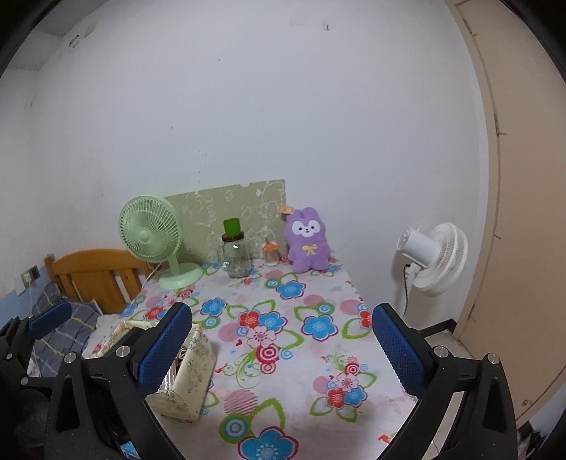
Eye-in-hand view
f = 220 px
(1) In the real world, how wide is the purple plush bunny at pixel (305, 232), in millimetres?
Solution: roughly 123 mm
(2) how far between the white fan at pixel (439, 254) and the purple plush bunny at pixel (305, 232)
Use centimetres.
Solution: Roughly 49.6 cm in a straight line.
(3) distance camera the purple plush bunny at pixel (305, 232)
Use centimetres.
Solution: It's 69.7 cm away.
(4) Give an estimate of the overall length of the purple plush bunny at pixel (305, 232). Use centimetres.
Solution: My estimate is 21.1 cm.
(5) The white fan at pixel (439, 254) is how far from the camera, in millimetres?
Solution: It's about 629 mm away.
